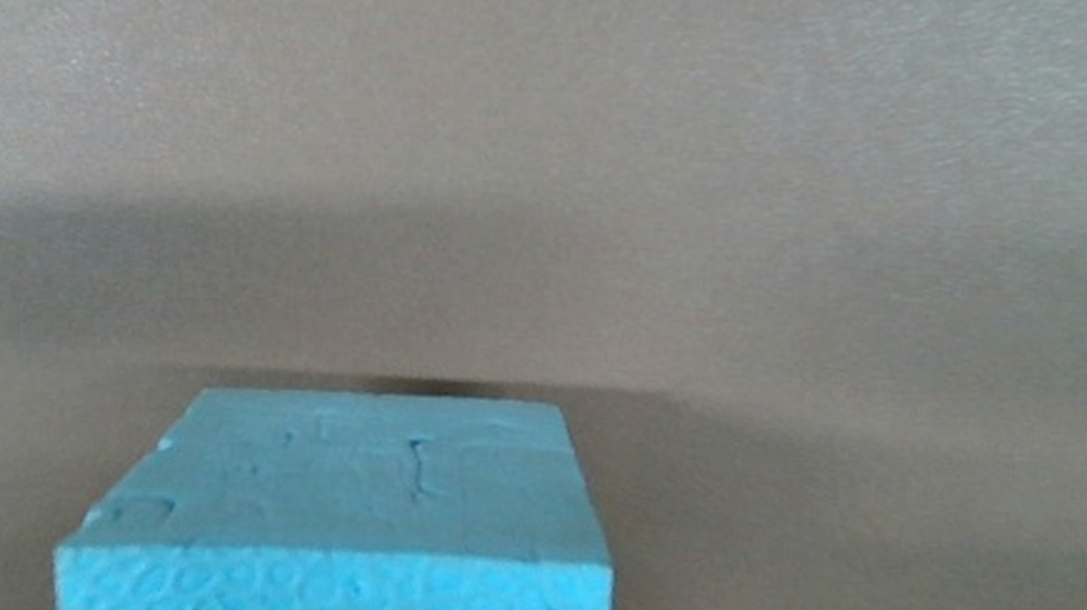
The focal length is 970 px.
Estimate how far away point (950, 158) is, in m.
0.178
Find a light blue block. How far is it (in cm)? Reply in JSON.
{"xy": [328, 568], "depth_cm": 10.2}
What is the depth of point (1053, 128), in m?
0.175
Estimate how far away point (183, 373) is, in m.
0.202
